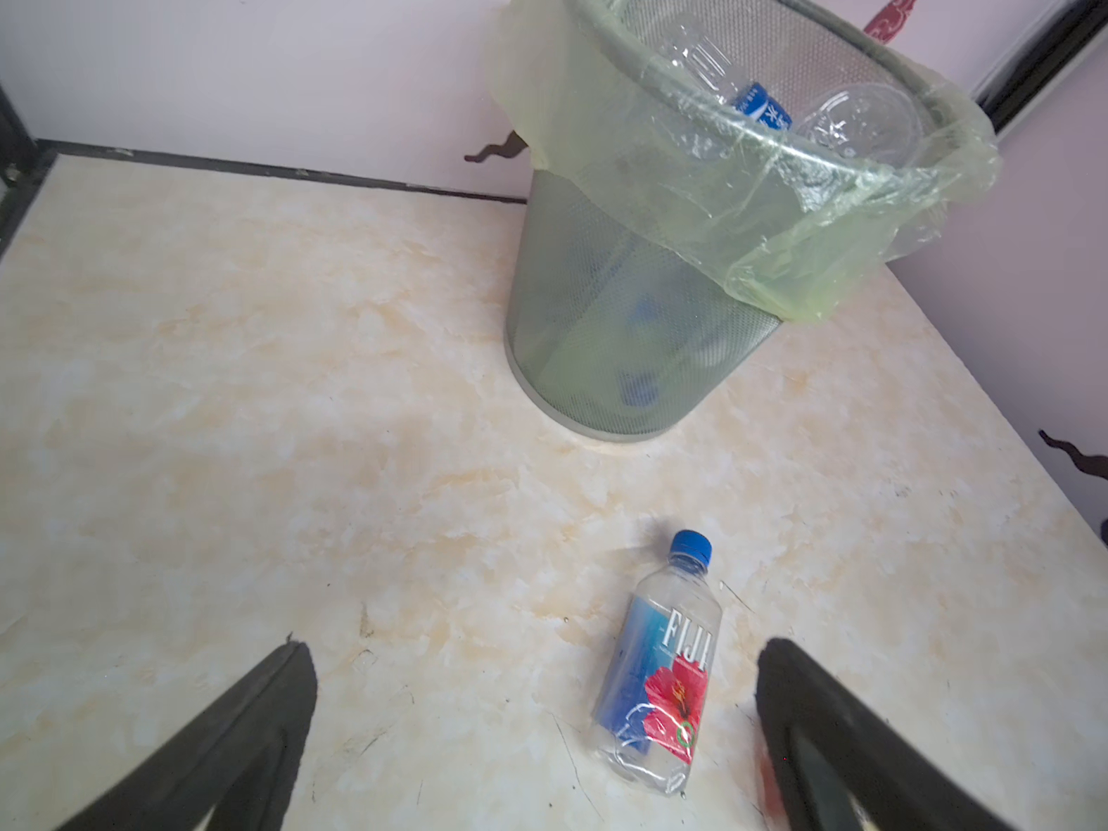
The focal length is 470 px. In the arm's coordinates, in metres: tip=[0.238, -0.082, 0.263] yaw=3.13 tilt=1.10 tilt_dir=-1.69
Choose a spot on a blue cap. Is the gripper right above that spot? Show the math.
Blue cap: pixel (689, 543)
Spot straight below the gripper: (440, 736)
Offset right in the picture ≈ 0.178 m
Offset up in the picture ≈ 0.116 m
Picture right, in the arm's axes = (cos(yaw), sin(yaw)) = (cos(3.13), sin(3.13)) = (-1.000, 0.012)
Picture up, in the arm's axes = (-sin(yaw), cos(yaw)) = (-0.012, -1.000)
Move = offset right × picture right + offset up × picture up = 0.178 × (-1.000, 0.012) + 0.116 × (-0.012, -1.000) = (-0.179, -0.114) m
New position = tip + move = (0.238, -0.082) + (-0.179, -0.114) = (0.059, -0.196) m
Length of the move = √((-0.179)² + (-0.114)²) = 0.212 m
Lined up (within 0.02 m)? 0.212 ≥ 0.02, so no
